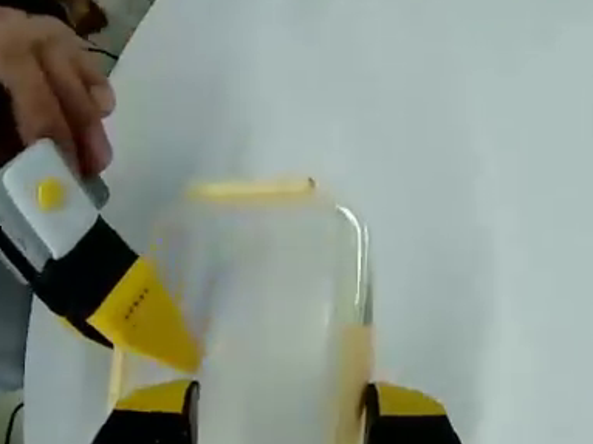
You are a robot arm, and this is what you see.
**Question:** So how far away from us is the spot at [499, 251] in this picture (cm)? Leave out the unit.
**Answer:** 18.1

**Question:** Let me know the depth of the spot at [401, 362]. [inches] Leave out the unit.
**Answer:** 6.8

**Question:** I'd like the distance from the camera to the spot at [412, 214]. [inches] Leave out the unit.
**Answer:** 8.0

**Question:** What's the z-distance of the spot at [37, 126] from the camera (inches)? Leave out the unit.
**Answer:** 2.9

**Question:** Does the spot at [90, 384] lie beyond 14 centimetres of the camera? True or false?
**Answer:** true

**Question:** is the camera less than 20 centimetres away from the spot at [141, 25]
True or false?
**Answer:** false

